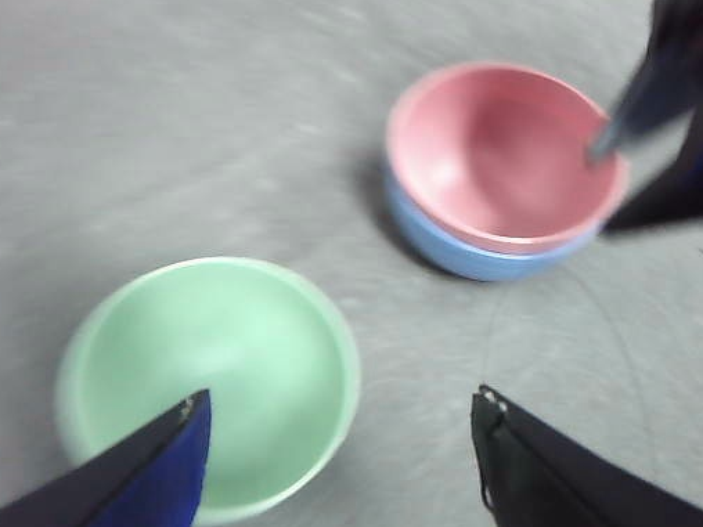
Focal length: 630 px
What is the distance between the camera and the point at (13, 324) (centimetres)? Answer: roughly 41.9 cm
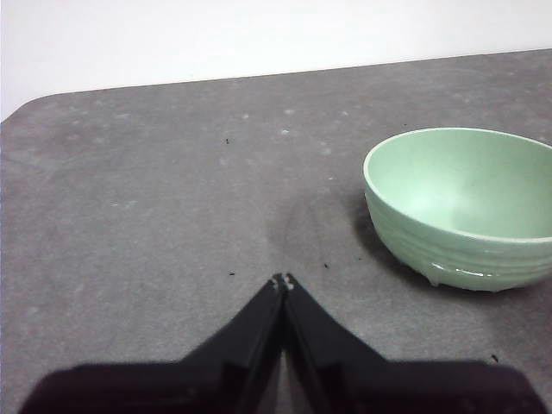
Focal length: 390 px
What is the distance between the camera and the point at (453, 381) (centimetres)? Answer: roughly 5.4 cm
